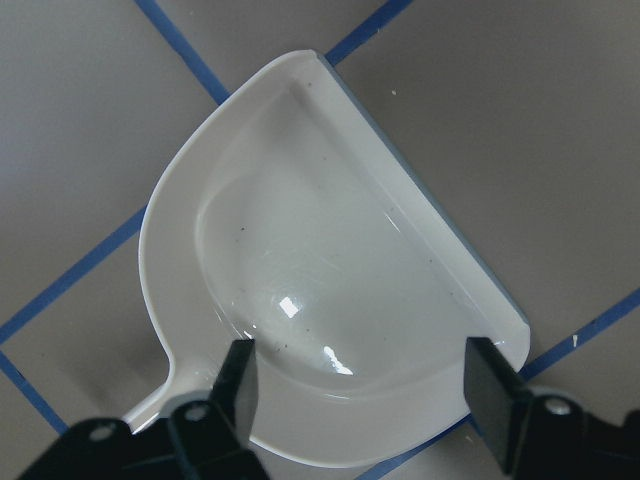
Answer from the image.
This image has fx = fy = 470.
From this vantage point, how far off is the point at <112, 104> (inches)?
11.6 in.
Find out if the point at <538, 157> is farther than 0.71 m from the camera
No.
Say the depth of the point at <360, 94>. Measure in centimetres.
28.6 cm.
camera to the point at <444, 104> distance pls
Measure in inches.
11.2 in.
